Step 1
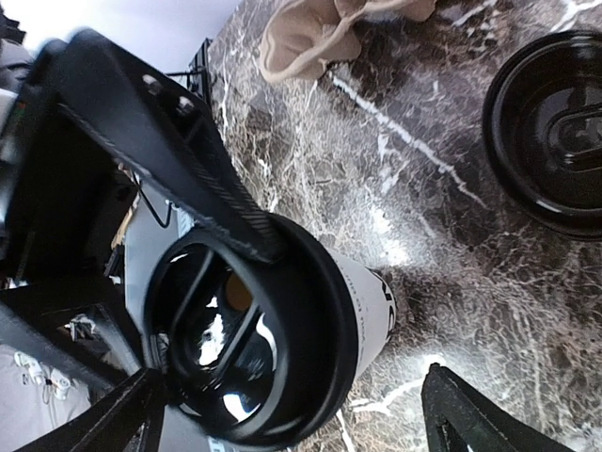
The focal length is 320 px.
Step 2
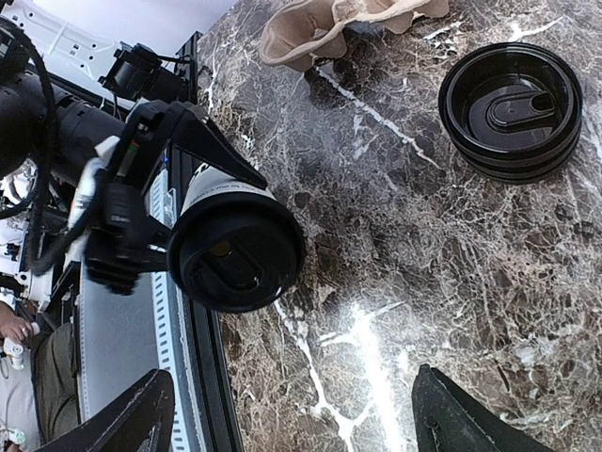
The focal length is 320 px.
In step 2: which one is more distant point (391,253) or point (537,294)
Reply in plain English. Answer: It would be point (391,253).
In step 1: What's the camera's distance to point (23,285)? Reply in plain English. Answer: The depth is 3.7 inches.
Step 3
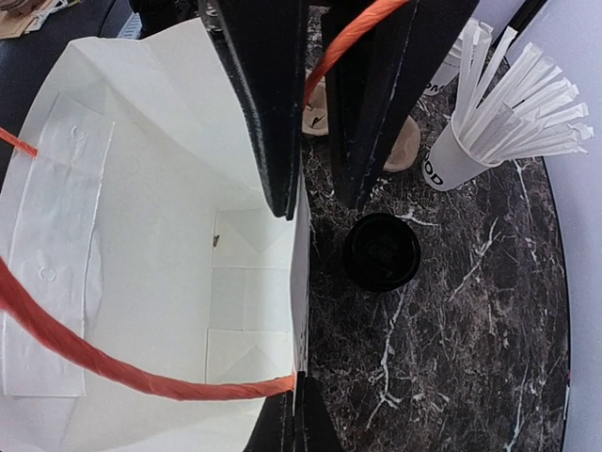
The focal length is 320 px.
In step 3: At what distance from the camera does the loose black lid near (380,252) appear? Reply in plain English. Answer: 14.3 inches or so.
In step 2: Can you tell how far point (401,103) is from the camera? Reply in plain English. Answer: Estimated at 9.5 inches.
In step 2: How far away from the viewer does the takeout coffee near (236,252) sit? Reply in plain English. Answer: 7.2 inches from the camera.
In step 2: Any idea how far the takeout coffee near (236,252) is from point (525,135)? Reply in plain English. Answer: Just about 7.2 inches.
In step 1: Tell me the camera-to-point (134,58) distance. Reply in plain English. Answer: Its depth is about 3.3 inches.
